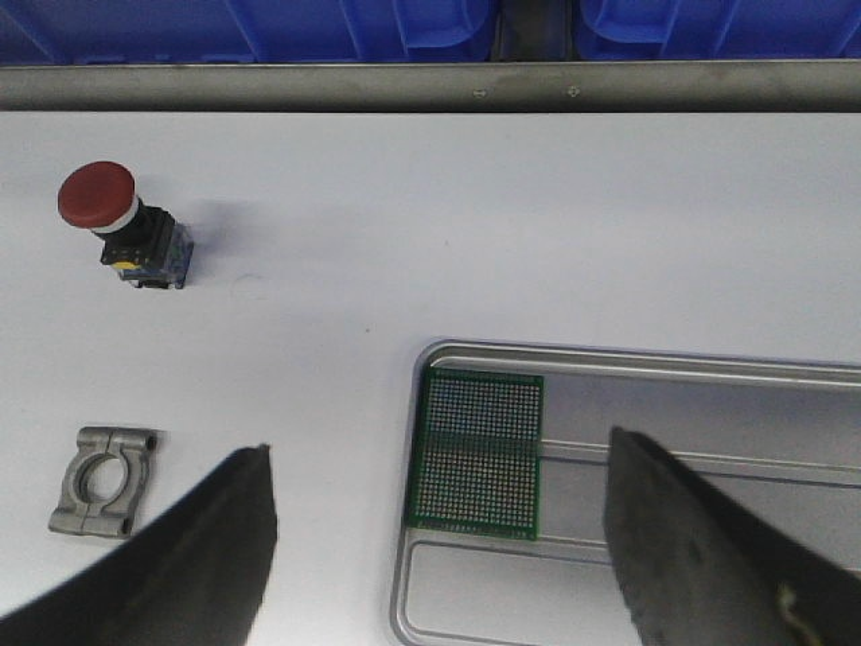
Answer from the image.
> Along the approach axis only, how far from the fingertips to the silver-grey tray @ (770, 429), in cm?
17.6 cm
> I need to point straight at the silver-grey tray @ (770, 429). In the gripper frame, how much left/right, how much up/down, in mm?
right by 156 mm, down by 92 mm
